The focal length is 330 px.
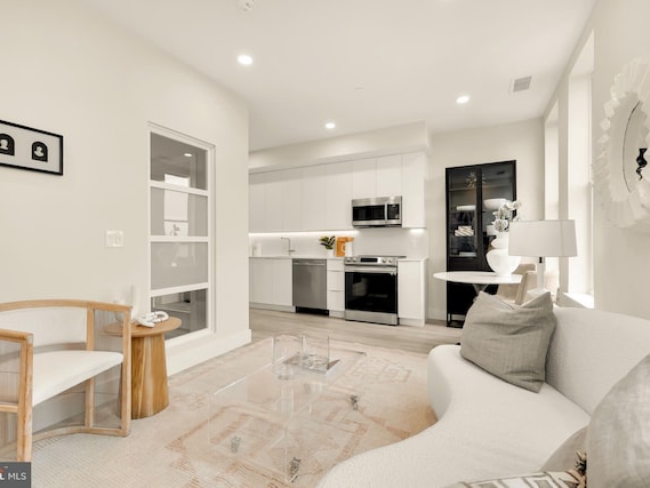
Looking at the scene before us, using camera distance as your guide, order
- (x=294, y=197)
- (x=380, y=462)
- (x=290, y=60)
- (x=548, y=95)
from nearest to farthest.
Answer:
(x=380, y=462) < (x=290, y=60) < (x=548, y=95) < (x=294, y=197)

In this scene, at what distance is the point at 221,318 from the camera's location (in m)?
3.43

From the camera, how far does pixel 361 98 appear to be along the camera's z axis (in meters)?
3.89

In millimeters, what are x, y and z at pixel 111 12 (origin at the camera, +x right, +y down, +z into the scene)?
(-1596, -1732, 2415)

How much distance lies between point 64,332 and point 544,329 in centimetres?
282

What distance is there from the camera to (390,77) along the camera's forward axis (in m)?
3.40

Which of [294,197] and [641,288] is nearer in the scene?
[641,288]

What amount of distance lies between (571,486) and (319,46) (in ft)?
10.4

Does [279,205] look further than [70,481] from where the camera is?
Yes

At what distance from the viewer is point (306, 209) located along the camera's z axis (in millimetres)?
5642

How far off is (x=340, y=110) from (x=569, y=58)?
2.34 meters

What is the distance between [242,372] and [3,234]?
6.43ft

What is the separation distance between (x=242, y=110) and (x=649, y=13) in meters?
3.35

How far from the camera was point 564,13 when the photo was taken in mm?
2493

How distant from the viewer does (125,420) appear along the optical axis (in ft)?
6.31

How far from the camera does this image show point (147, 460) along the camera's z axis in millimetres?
1720

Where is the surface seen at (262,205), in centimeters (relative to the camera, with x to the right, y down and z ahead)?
(-117, -72, 608)

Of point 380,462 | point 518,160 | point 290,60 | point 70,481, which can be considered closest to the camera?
point 380,462

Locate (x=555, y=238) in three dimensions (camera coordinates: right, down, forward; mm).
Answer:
(1594, -41, 2314)

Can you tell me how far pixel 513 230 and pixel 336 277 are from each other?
3.10 meters

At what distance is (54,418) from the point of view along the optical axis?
81.0 inches

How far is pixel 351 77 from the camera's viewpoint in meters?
3.40

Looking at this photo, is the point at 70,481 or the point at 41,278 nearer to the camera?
the point at 70,481
